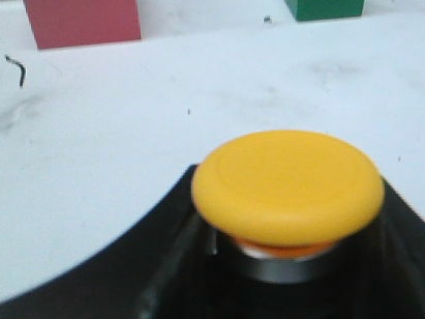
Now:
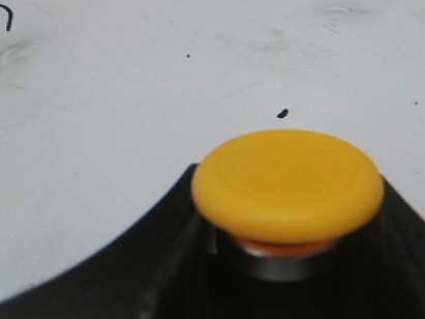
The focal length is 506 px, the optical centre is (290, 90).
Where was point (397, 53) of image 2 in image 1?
[382, 110]
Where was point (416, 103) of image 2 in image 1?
[399, 158]
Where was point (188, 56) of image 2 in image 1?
[189, 112]
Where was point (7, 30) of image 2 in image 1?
[20, 86]
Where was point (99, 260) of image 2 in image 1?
on the gripper
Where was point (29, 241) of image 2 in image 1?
hidden
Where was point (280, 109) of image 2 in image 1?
hidden
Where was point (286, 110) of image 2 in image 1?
hidden
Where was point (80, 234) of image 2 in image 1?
hidden
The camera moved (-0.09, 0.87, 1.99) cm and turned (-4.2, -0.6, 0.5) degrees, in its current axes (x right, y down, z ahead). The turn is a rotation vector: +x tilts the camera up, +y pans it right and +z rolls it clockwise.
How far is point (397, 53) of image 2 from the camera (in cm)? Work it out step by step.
Match in image 1: (382, 110)
Lens distortion: small
With the camera's turn undone = (382, 110) rotated by (4.2, 0.6, -0.5) degrees = (387, 72)
Disparity in y = 72 - 53 = 19 px
Pixels from centre = 72 - 90 = -18 px
Depth = (focal length * move down - pixels from centre * move ahead) / disparity = (506 * 0.87 - (-18) * 1.99) / 19 = (440.22 - (-35.82)) / 19 = 476.04 / 19 = 25.1 cm
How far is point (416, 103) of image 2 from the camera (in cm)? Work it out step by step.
Match in image 1: (399, 158)
Lens distortion: small
With the camera's turn undone = (399, 158) rotated by (4.2, 0.6, -0.5) degrees = (404, 120)
Disparity in y = 120 - 103 = 17 px
Pixels from centre = 120 - 90 = 30 px
Depth = (focal length * move down - pixels from centre * move ahead) / disparity = (506 * 0.87 - 30 * 1.99) / 17 = (440.22 - 59.7) / 17 = 380.52 / 17 = 22.4 cm
